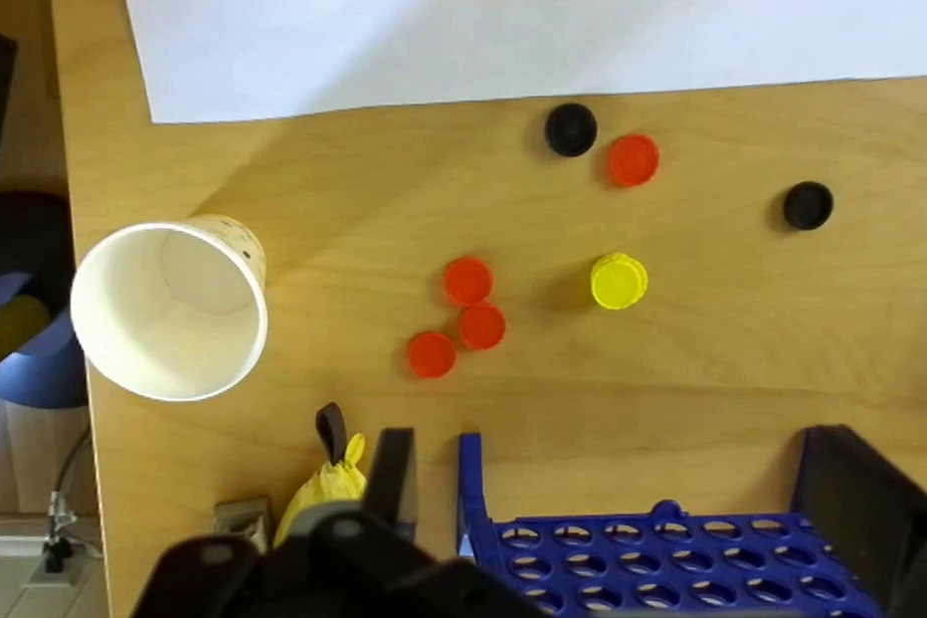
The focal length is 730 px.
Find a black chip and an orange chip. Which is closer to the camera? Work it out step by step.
Black chip: at (572, 131), depth ≈ 44.2 cm
Orange chip: at (430, 355), depth ≈ 48.6 cm
Comparison: 44.2 < 48.6
Closer: black chip
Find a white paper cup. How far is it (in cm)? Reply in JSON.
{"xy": [171, 311], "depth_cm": 44.2}
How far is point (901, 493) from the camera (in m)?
0.127
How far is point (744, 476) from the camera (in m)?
0.551
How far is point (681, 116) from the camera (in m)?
0.450
